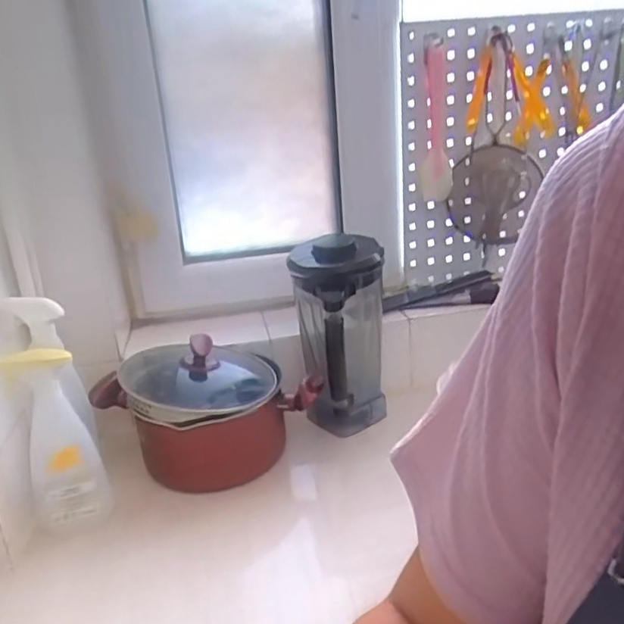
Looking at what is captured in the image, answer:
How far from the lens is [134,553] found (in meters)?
0.820

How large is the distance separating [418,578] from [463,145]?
93.3cm

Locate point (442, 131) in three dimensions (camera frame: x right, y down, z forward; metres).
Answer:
(0.236, -0.326, 1.090)

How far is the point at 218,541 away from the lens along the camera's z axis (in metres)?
0.852

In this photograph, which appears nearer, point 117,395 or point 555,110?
point 117,395

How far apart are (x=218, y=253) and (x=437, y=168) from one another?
45.9 centimetres

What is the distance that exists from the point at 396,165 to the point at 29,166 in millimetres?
665

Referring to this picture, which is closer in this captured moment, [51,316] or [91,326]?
[51,316]

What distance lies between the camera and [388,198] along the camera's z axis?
1.194 m

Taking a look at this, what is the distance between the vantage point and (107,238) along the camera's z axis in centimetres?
124.1

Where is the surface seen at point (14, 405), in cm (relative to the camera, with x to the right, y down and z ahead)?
(-38.8, 12.2, 78.8)

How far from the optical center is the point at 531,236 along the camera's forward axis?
0.246 metres

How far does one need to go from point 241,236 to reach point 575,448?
1.073m

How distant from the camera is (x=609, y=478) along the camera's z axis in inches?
7.97

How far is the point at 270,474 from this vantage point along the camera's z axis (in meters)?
0.917

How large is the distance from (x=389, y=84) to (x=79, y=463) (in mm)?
806

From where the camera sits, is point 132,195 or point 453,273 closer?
point 132,195

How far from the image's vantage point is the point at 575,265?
20.8 cm

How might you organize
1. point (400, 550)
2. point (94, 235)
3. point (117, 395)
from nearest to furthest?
point (400, 550) → point (117, 395) → point (94, 235)

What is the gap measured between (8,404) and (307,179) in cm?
72.1

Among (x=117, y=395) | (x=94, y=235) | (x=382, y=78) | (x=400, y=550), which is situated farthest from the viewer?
(x=94, y=235)

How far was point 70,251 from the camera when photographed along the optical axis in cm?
125.4

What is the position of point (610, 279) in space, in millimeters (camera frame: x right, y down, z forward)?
(99, -11, 201)
